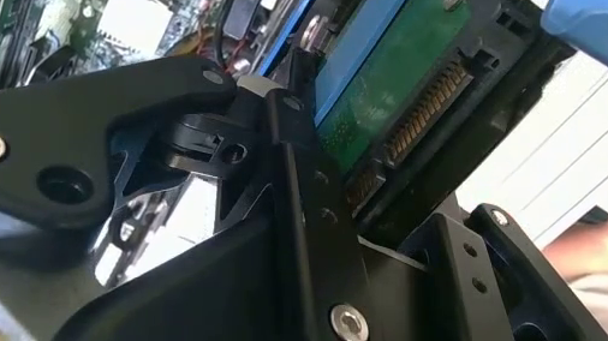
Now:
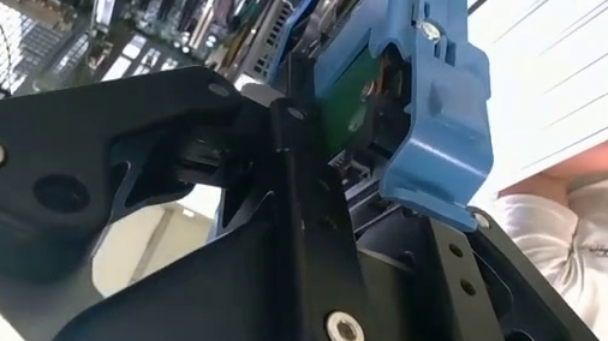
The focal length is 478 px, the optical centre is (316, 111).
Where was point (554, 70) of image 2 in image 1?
[494, 170]
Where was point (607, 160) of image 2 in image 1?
hidden
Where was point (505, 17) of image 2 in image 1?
hidden
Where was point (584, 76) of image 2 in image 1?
[522, 172]
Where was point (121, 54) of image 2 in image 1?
hidden
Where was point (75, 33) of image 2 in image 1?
out of view
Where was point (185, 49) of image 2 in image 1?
hidden
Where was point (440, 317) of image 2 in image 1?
on the gripper
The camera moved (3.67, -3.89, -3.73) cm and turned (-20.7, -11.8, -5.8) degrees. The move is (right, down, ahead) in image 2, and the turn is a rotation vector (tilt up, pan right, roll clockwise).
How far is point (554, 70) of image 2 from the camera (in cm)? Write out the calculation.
Match in image 1: (494, 170)
Lens distortion: small
With the camera's turn undone = (494, 170) rotated by (20.7, 11.8, 5.8) degrees = (623, 17)
Parallax in x = 623 - 554 = 69 px
Pixels from centre = 623 - 316 = 307 px
Depth = (focal length · move right - pixels from centre · move ahead) / parallax = (478 · 3.67 - 307 · (-3.73)) / 69 = (1754.26 - (-1145.11)) / 69 = 2899.37 / 69 = 42.0 cm
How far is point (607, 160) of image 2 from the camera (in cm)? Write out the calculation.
Match in image 1: hidden, so can't triangulate
Depth ≈ 60.9 cm
